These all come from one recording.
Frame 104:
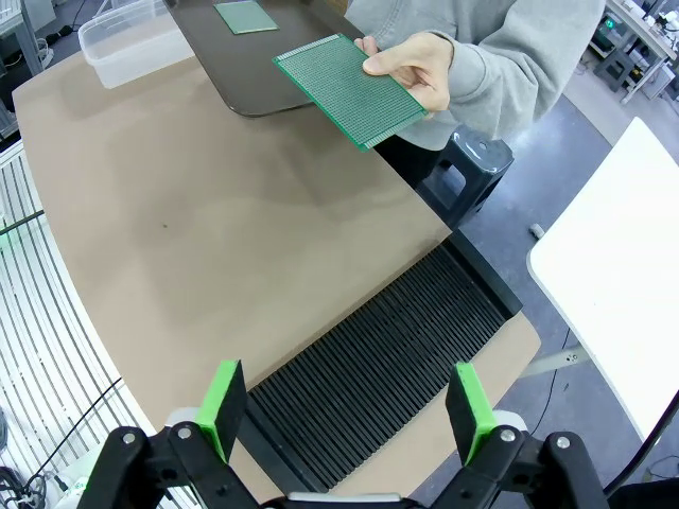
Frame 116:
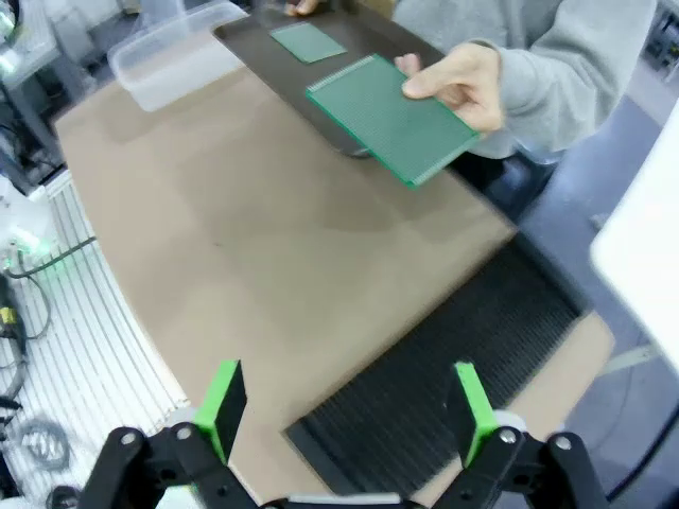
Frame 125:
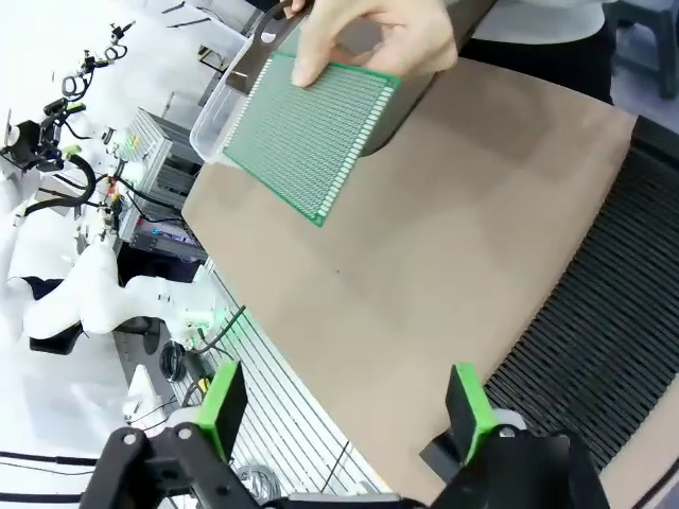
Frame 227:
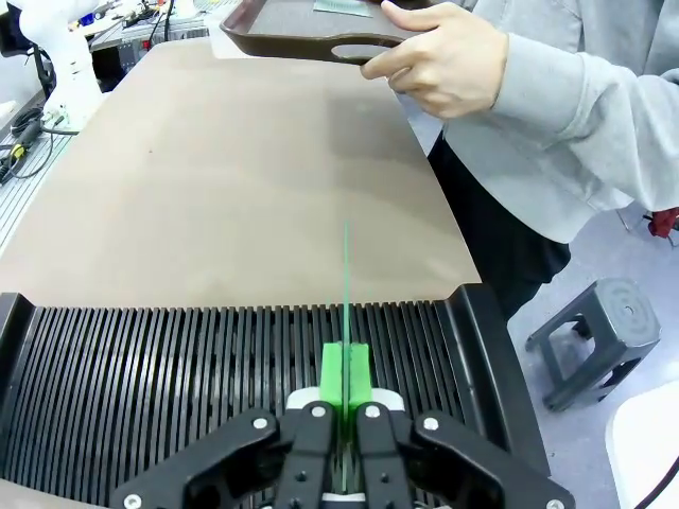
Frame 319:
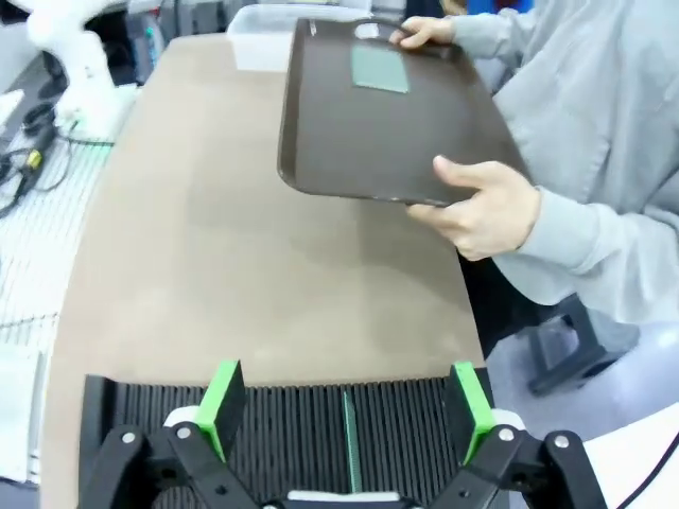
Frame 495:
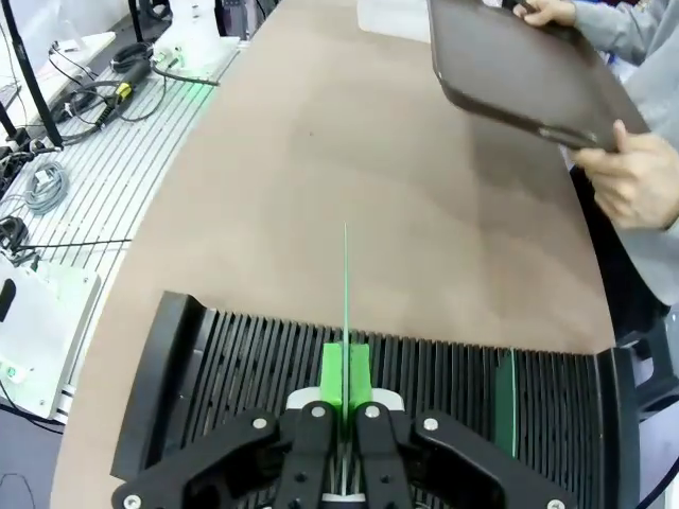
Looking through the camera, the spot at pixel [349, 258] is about 16.3 in away.
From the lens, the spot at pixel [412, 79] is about 24.6 in away.
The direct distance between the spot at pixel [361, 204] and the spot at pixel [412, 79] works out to 12.9 in.
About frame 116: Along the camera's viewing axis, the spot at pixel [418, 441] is 18.3 in out.
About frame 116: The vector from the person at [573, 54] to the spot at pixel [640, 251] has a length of 17.2 in.
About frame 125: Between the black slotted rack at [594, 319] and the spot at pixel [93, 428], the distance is 50.3 in.
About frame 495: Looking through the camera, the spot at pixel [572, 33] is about 18.4 in away.
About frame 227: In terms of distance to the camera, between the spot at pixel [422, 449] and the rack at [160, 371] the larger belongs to the rack at [160, 371].
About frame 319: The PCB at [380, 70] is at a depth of 19.5 in.
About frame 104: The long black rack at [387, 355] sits 21.8 in from the camera.
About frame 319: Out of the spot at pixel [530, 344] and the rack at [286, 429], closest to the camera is the rack at [286, 429].
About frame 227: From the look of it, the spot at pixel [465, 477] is 3.2 in from the camera.
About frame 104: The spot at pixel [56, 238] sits 20.8 in from the camera.
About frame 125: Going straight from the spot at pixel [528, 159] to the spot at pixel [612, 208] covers 5.3 in.
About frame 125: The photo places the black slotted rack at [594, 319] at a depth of 13.5 in.
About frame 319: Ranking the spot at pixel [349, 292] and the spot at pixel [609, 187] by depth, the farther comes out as the spot at pixel [349, 292].
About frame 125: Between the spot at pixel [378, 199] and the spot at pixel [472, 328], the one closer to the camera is the spot at pixel [472, 328].
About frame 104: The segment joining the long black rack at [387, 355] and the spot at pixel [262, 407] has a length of 7.8 in.
